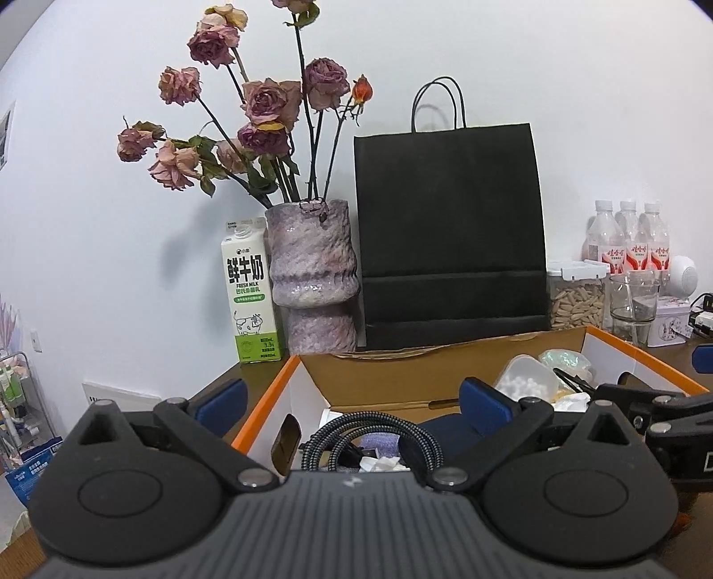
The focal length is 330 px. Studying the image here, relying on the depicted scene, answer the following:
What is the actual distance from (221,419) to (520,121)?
591 millimetres

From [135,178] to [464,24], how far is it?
78.4cm

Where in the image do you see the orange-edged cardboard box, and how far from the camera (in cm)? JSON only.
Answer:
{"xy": [268, 401], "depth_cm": 23.5}

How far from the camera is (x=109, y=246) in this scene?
68.4 cm

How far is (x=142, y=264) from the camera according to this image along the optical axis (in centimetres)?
66.9

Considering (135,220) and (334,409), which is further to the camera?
(135,220)

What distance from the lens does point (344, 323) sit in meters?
0.497

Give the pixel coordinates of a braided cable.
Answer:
[357, 434]

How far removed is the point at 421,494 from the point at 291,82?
436mm

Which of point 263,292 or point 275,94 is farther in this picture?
point 263,292

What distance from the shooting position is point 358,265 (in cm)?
50.2

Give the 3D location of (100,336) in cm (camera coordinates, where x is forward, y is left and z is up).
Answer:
(75.3, 73.3, -11.0)

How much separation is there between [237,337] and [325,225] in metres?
0.235

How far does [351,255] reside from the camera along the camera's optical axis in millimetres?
485

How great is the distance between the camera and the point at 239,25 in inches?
12.87

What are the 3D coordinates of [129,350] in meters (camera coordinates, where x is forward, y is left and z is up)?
(0.732, 0.598, -0.140)

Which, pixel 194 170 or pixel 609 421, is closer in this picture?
pixel 609 421

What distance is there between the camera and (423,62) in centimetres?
46.6

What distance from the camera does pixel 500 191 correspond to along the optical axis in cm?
39.1
